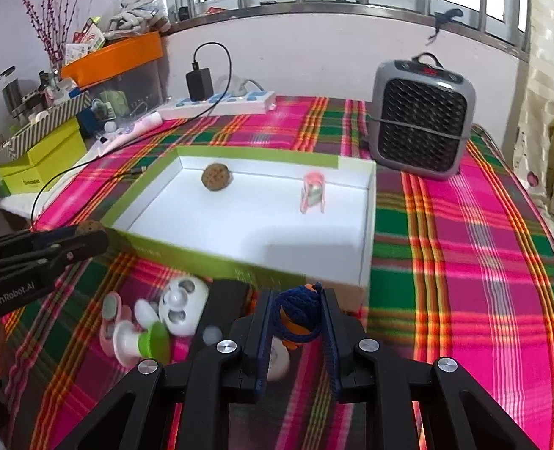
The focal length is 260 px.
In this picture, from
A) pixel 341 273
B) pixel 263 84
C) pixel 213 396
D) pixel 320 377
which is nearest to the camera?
pixel 213 396

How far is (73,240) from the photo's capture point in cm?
14.2

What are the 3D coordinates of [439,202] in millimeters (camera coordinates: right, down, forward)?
(174, -25, 241)

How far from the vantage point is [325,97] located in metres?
0.502

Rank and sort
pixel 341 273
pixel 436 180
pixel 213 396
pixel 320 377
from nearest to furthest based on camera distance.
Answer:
pixel 213 396 < pixel 320 377 < pixel 341 273 < pixel 436 180

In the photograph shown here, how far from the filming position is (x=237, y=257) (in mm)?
215

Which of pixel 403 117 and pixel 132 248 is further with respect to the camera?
pixel 403 117

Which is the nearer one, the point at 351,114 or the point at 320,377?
the point at 320,377

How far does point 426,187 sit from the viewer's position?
259 millimetres

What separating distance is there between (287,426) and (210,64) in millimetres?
711

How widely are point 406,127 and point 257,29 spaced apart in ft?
1.505

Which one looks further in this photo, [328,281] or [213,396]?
[328,281]

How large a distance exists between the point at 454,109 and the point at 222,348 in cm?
28.4

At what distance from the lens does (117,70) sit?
423mm

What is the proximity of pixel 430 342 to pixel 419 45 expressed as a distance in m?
0.570

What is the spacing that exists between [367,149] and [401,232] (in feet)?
0.511

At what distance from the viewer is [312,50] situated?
48.5 centimetres

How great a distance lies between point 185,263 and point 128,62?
1.766 ft

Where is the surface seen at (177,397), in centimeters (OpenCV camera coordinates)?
(-3.3, 5.4, 6.5)

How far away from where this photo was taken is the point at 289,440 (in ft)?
0.370

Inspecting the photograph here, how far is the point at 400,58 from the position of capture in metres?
0.435

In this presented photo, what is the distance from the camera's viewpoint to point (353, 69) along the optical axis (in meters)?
0.490

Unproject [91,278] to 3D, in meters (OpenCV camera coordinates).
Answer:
(-0.189, 0.052, 0.210)
